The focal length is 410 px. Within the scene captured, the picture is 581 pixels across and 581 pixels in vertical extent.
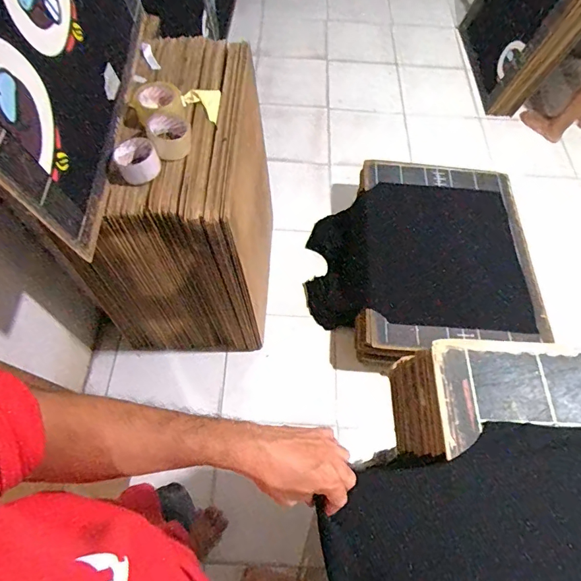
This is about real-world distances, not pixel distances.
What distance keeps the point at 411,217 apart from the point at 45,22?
1.368 m

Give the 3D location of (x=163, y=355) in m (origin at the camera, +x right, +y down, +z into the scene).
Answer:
(-0.474, 0.241, 1.523)

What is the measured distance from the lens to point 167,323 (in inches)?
52.37

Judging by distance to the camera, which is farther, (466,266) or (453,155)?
(453,155)

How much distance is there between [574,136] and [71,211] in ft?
8.013

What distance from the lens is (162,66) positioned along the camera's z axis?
105.0 centimetres

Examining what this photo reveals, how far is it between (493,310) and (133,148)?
1.308m

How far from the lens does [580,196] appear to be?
206.0 centimetres

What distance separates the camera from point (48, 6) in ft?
2.265

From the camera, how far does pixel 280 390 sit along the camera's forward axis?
1506 mm

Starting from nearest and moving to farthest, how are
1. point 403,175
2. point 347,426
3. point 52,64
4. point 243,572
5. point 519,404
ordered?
point 519,404, point 52,64, point 243,572, point 347,426, point 403,175

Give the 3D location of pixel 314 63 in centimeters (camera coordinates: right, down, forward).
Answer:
(14.2, -134.5, 242.0)

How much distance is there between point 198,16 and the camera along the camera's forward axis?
2.018 meters

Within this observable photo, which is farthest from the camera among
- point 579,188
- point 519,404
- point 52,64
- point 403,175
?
point 579,188

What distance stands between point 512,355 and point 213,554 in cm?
107.9

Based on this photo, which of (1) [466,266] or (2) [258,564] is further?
(1) [466,266]

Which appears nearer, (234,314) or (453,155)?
(234,314)

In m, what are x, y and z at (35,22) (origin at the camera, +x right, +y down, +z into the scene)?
(-0.409, -0.430, 0.638)

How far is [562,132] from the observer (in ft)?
7.058

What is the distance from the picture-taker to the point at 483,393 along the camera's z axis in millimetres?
560

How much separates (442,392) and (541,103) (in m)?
2.189

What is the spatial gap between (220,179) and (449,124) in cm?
182.4

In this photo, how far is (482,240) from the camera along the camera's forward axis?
161.0cm
